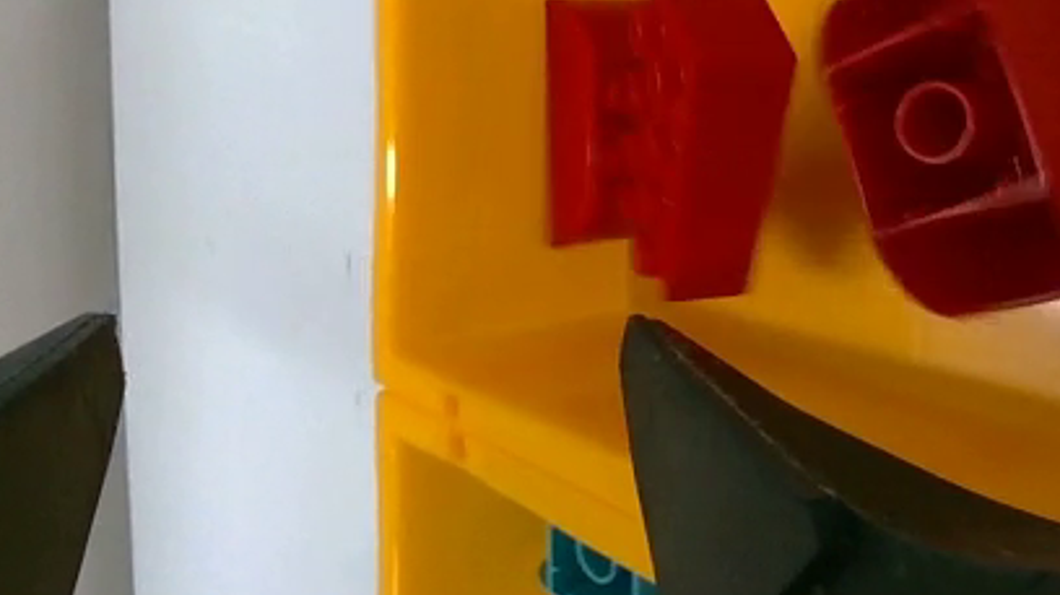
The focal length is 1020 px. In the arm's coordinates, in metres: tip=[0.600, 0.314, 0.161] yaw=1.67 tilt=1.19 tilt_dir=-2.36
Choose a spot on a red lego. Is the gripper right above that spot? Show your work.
Red lego: pixel (671, 81)
Spot straight below the gripper: (881, 282)
Gap right in the picture ≈ -0.028 m
Gap up in the picture ≈ 0.042 m
Picture right, in the arm's axes = (cos(yaw), sin(yaw)) = (cos(1.67), sin(1.67)) = (-0.099, 0.995)
Picture up, in the arm's axes = (-sin(yaw), cos(yaw)) = (-0.995, -0.099)
Move = gap right · picture right + gap up · picture up = -0.028 · (-0.099, 0.995) + 0.042 · (-0.995, -0.099) = (-0.039, -0.032) m
Goal = tip + move = (0.600, 0.314) + (-0.039, -0.032) = (0.561, 0.282) m
Distance to move = √((-0.039)² + (-0.032)²) = 0.050 m
Lined up (within 0.02 m)? 0.050 ≥ 0.02, so no
